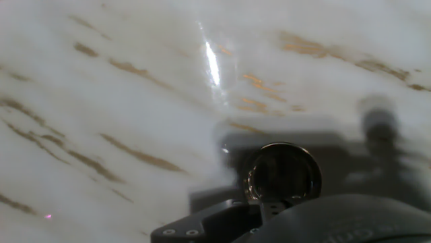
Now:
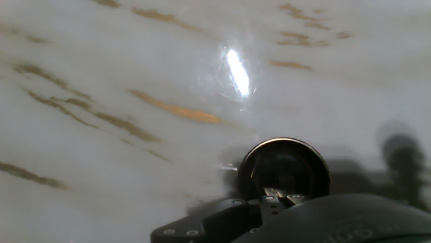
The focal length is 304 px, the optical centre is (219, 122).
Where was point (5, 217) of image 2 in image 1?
out of view
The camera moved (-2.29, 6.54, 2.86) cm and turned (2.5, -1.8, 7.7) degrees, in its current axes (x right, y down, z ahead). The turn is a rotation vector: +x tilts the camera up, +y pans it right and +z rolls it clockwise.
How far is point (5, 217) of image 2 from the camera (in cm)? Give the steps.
In image 1: out of view, so can't triangulate
Estimated depth ≈ 23.5 cm
